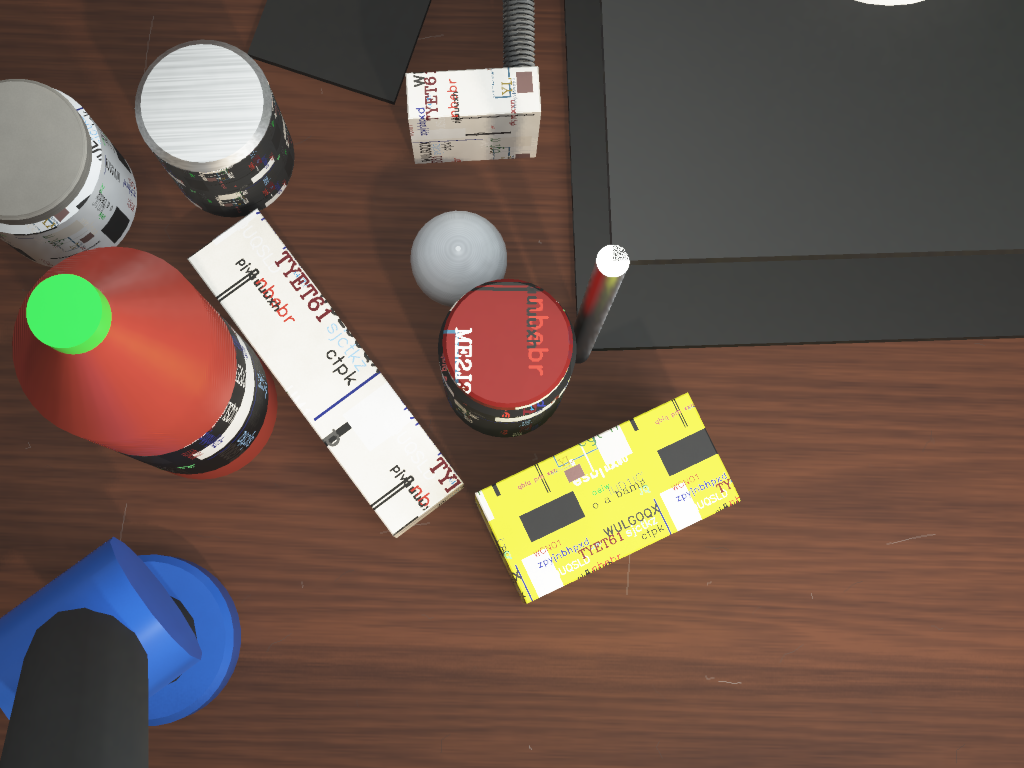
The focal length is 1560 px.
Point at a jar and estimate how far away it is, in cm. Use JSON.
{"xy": [506, 357], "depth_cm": 80.2}
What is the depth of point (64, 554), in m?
0.914
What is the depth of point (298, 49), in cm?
95.1
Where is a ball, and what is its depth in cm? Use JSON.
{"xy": [457, 255], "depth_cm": 88.5}
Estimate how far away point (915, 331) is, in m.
0.931
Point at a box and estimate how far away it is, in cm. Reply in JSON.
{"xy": [474, 114], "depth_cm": 86.0}
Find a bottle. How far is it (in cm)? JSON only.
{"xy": [142, 365], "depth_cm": 66.3}
